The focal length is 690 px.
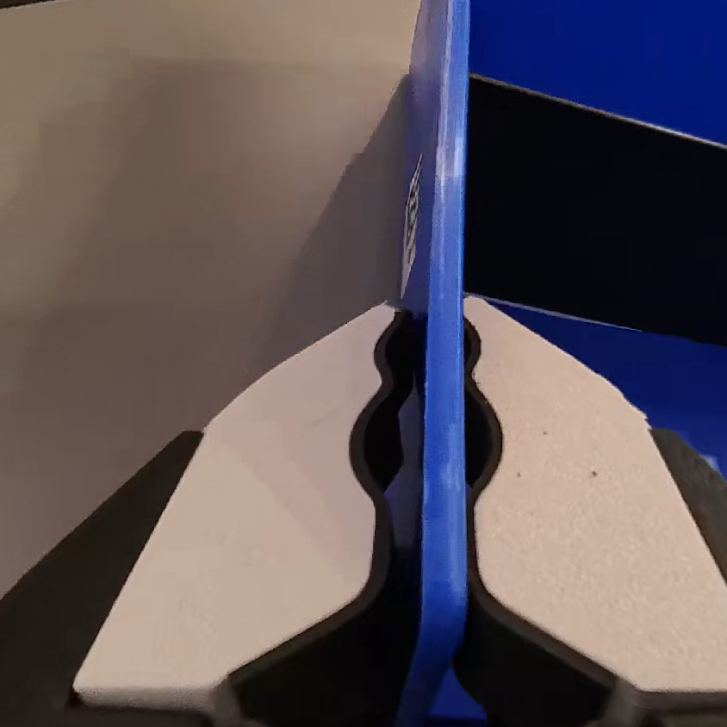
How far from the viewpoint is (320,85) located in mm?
282

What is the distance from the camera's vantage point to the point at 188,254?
8.87 inches

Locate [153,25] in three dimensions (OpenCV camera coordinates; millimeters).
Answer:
(-77, -128, 272)

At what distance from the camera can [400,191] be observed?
0.867ft

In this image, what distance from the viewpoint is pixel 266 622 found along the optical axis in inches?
2.74

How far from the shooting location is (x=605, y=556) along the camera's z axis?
0.07 meters

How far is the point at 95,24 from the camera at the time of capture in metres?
0.26

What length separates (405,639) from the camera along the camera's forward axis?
0.08m

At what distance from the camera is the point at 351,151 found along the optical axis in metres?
0.27

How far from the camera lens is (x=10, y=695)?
6.6 cm
